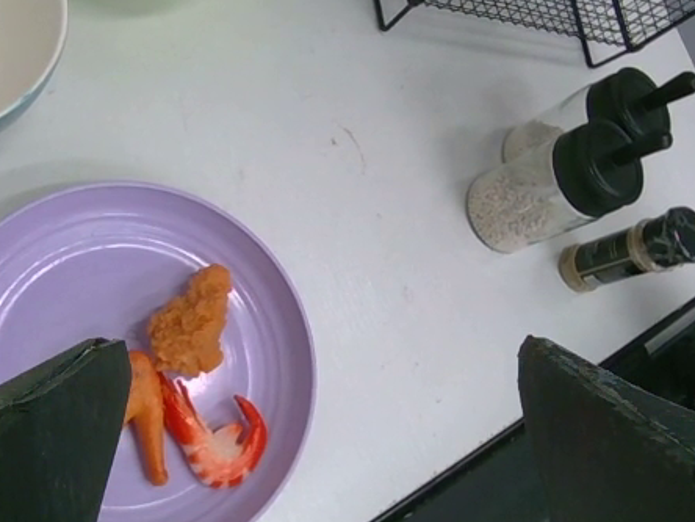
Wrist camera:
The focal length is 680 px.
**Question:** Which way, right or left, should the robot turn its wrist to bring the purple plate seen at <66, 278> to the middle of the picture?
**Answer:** left

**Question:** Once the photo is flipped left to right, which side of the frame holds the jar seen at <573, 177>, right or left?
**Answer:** left

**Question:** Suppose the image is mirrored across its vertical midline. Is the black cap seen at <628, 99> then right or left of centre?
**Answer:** left

